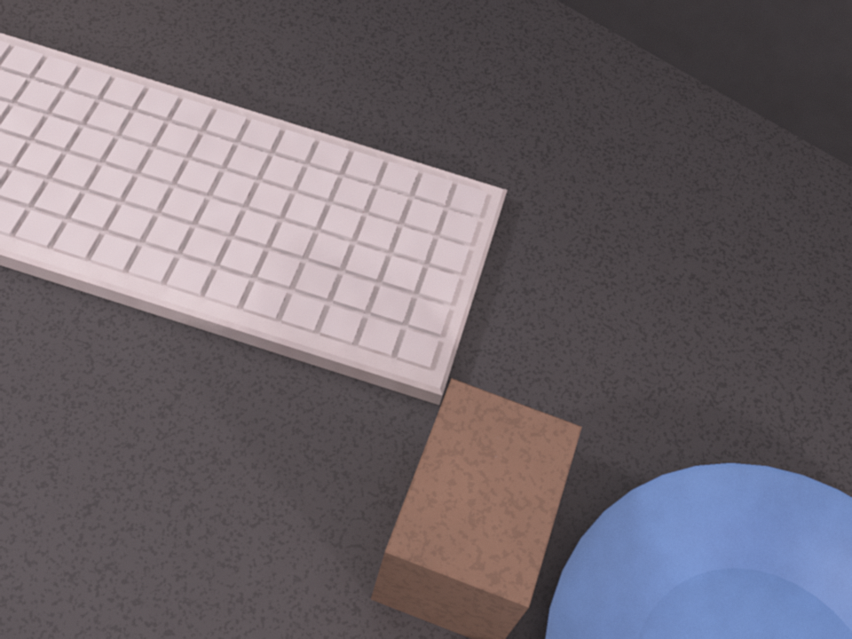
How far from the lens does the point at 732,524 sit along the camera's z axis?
471 millimetres

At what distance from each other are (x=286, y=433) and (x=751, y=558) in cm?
21.8

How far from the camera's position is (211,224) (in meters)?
0.512

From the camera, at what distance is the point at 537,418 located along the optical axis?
428mm

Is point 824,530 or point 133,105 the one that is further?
point 133,105

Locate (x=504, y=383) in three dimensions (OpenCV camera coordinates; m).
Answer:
(0.038, 0.031, 0.506)

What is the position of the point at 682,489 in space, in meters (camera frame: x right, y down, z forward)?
(0.114, 0.076, 0.466)

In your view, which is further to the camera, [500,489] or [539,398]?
[539,398]

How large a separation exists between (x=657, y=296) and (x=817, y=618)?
0.574 ft

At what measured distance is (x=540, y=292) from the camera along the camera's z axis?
0.537 meters

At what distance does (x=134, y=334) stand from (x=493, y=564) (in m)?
0.210

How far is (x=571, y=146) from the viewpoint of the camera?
0.593m

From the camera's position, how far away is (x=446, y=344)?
19.57 inches

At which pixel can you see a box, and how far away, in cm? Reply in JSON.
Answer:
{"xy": [477, 514], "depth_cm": 40.3}

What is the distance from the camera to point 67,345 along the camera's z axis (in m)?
0.486

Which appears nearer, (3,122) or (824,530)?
(824,530)

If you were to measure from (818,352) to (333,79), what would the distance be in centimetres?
30.4

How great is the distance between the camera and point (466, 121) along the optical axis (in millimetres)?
592
